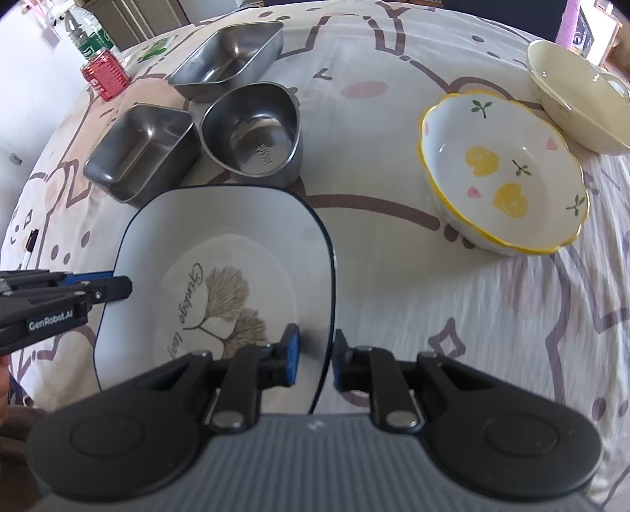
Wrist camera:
1. Please tell me the depth of the point at 205,51 as seen from the camera. Report lengths in cm.
28.6
2. Camera-to-flowered bowl range, in cm? (Use "missing" if it's out of view.)
20.3
3. How much distance lies between the point at 439,254 and the point at 164,67, point to point, in cm?
49.2
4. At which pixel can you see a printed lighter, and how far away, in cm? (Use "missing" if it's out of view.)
missing
5. Pick the nearer of the point at 97,162 and the plate at 221,236. (Use "missing" if it's out of view.)
plate at 221,236
